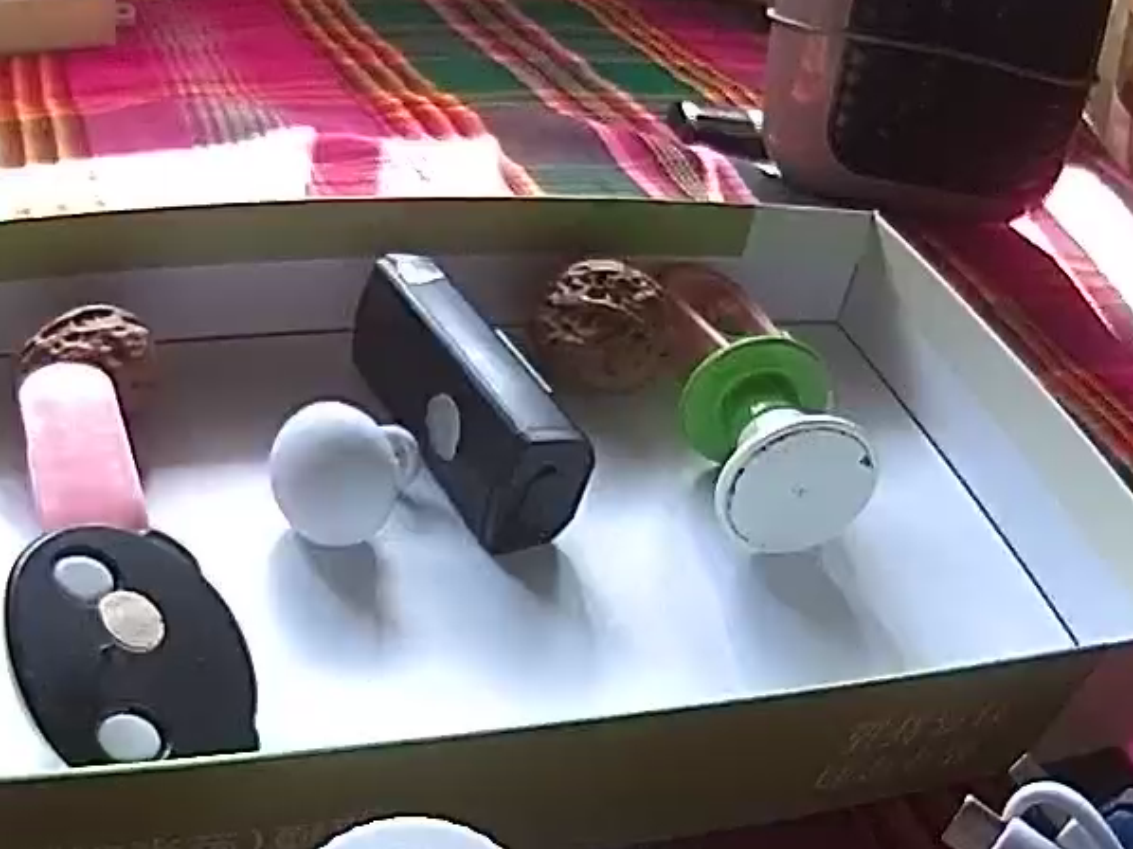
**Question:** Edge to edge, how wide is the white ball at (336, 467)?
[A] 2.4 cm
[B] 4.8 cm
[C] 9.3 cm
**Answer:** [A] 2.4 cm

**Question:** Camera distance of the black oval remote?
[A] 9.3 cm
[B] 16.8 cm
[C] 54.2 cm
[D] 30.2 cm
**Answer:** [B] 16.8 cm

